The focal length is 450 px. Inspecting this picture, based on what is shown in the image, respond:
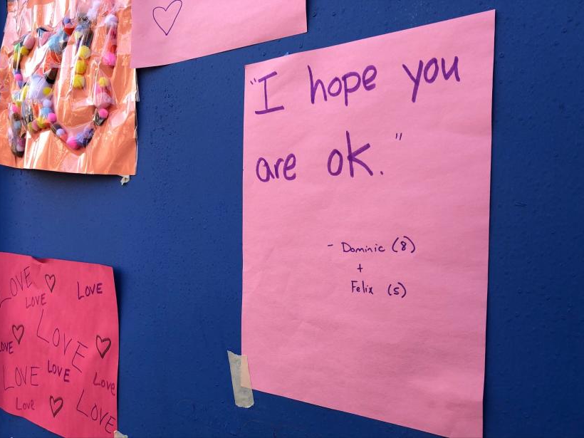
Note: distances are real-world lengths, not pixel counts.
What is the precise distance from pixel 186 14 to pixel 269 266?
46 centimetres

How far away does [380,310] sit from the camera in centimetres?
61

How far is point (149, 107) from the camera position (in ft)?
2.73

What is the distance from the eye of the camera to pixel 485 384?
549 millimetres

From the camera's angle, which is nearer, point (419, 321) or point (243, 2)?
point (419, 321)

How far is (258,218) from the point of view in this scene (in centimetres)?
70

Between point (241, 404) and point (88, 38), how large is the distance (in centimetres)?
77

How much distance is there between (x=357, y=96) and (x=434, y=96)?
10 centimetres

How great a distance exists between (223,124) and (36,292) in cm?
63

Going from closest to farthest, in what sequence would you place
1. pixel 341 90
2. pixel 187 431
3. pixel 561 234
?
pixel 561 234 < pixel 341 90 < pixel 187 431

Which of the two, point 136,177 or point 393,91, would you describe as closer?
point 393,91

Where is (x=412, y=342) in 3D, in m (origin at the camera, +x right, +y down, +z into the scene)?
(0.16, 0.16, 0.58)

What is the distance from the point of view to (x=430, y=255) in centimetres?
57

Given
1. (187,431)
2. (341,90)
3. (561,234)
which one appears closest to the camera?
(561,234)

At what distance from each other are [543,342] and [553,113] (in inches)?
10.2

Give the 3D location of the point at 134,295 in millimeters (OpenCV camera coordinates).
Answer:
(-306, 150, 862)

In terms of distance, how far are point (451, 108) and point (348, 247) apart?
0.22m

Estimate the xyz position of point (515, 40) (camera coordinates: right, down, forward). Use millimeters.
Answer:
(260, -207, 524)

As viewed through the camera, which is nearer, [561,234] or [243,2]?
[561,234]

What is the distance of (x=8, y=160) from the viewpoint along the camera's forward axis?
1.05 meters

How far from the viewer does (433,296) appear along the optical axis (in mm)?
567

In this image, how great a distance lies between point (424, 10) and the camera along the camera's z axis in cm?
58

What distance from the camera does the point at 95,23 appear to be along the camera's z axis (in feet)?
2.93
